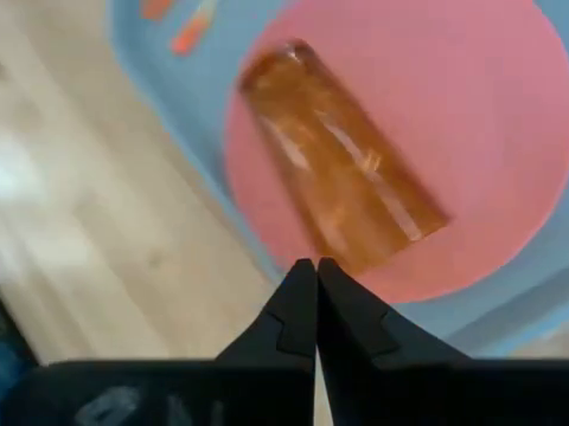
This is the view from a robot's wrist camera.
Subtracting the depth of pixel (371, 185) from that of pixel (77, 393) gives -10 inches.
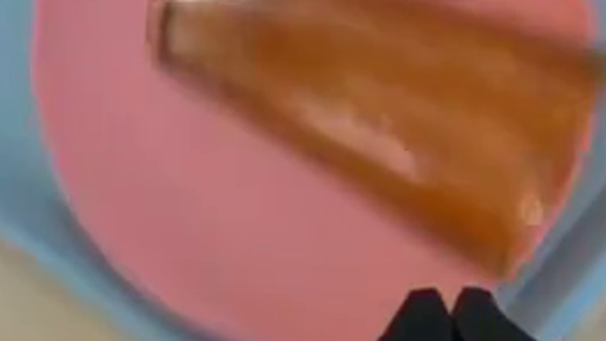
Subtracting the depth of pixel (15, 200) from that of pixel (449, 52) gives -3 inches.
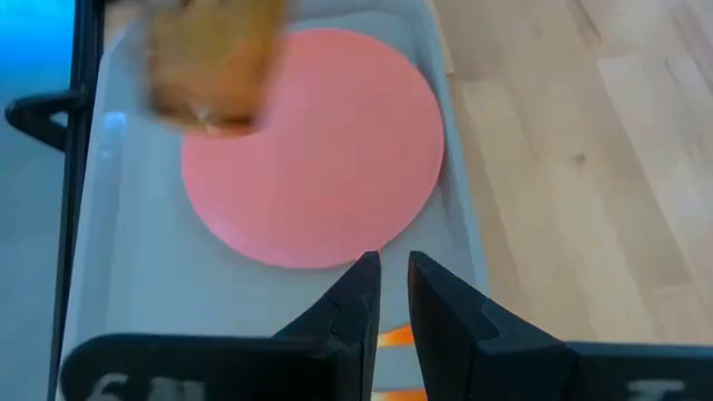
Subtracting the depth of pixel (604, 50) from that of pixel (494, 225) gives -2 inches.
